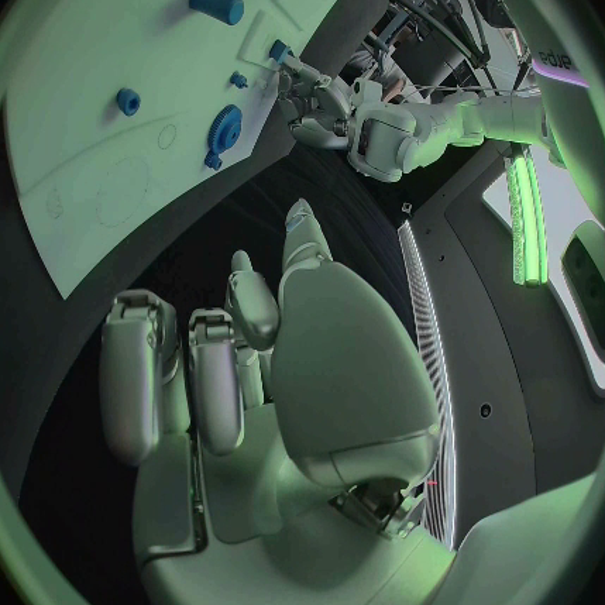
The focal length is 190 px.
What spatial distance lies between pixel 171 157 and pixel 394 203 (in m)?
2.793

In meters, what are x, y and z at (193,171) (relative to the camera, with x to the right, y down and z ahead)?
(-0.155, -0.150, 0.219)

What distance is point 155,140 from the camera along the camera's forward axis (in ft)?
0.397

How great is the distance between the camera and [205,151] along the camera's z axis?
8.38 inches

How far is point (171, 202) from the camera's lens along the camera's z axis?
8.88 inches

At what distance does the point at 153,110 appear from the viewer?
0.090m

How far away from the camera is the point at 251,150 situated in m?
0.355

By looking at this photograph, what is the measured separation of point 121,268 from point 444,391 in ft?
5.747

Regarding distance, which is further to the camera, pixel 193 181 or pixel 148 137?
pixel 193 181

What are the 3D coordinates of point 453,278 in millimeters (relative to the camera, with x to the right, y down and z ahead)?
(1467, -167, 1514)

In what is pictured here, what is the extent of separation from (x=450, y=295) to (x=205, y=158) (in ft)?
6.512

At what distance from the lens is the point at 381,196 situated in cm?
233.6

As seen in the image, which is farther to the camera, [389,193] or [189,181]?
[389,193]

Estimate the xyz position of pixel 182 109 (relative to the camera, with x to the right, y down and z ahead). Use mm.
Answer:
(-115, -149, 123)

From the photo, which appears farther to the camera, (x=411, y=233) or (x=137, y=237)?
(x=411, y=233)

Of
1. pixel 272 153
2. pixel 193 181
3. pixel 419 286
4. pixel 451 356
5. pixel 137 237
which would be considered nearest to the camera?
pixel 137 237

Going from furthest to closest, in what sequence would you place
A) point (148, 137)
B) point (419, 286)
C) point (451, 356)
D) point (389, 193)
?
point (389, 193), point (419, 286), point (451, 356), point (148, 137)

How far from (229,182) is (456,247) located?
2.176m

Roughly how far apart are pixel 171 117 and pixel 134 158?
0.155ft

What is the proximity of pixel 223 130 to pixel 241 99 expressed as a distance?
5.1 cm

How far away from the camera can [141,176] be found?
0.434ft

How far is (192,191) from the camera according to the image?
263 millimetres

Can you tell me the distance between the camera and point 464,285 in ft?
4.526
